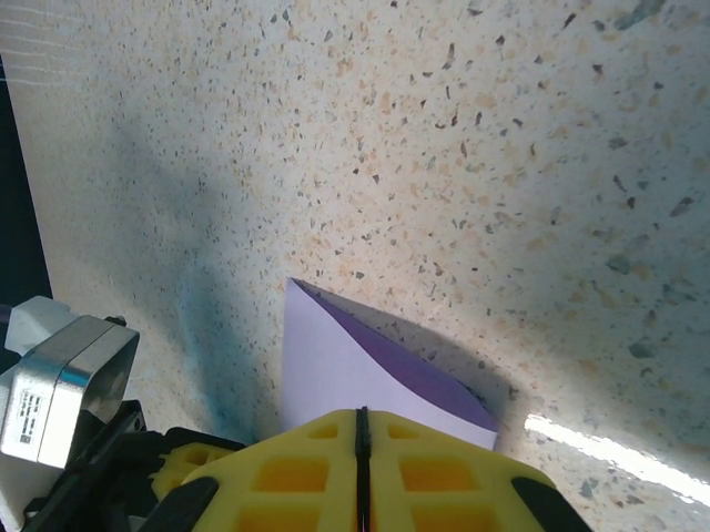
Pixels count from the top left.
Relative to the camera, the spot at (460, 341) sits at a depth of 4.5 inches.
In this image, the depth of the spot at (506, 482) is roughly 2.4 inches.
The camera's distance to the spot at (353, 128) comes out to 5.0 inches.
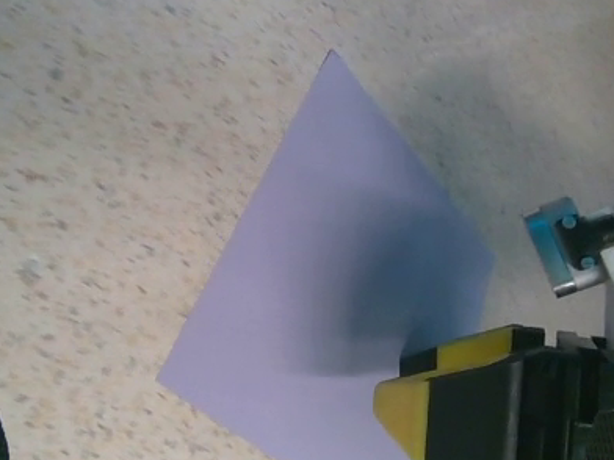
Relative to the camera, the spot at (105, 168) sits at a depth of 8.8 inches.
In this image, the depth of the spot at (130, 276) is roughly 8.9 inches.
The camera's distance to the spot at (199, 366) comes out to 9.7 inches.
